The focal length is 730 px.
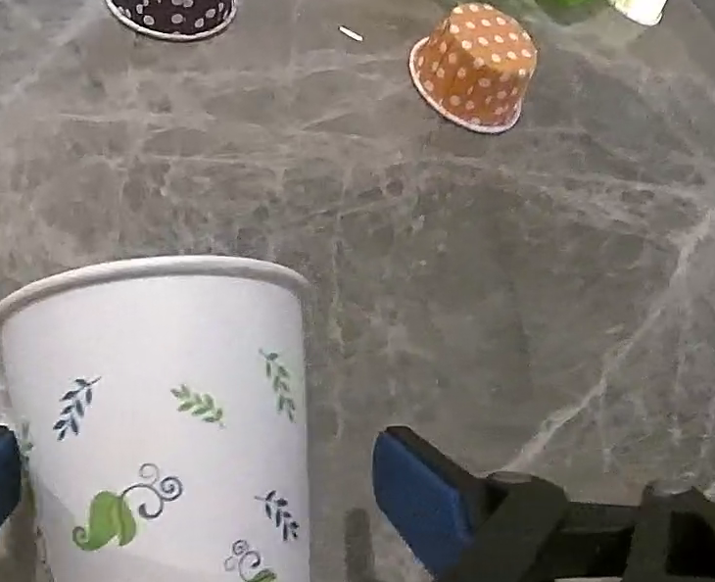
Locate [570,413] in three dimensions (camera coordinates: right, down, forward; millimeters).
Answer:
(71, 40, 231)

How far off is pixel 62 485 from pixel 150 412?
2.3 centimetres

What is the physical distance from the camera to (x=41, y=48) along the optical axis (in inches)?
8.65

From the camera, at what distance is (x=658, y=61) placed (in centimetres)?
35.0

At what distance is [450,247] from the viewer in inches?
9.51

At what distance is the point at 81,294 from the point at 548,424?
158 mm

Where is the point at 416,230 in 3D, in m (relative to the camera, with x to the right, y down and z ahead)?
(0.020, -0.019, 0.239)

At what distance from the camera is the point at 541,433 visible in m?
0.223

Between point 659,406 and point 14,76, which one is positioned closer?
point 14,76

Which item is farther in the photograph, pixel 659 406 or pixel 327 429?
pixel 659 406

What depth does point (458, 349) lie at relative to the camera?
22.5cm

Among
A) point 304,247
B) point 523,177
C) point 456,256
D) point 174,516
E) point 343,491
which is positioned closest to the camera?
point 174,516

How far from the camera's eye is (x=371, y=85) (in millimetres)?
262

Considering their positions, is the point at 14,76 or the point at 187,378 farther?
the point at 14,76

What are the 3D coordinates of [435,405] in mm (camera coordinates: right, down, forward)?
(24, 33, 214)

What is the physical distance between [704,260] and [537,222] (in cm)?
9.1

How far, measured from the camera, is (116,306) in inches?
4.67

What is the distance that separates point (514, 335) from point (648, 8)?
231 millimetres

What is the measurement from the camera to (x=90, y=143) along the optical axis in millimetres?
210

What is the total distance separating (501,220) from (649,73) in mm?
155

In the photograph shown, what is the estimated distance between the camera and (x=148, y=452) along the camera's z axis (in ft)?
0.384

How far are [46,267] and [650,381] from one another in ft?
0.677

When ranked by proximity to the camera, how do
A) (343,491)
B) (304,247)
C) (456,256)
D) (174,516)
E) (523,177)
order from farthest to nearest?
(523,177)
(456,256)
(304,247)
(343,491)
(174,516)
